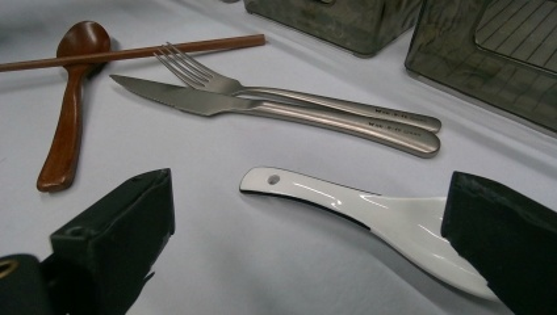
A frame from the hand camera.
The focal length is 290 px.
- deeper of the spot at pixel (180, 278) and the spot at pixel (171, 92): the spot at pixel (171, 92)
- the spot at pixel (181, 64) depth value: 0.225 metres
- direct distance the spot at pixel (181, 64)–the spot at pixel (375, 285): 0.202 metres
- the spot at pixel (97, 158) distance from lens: 0.173 metres
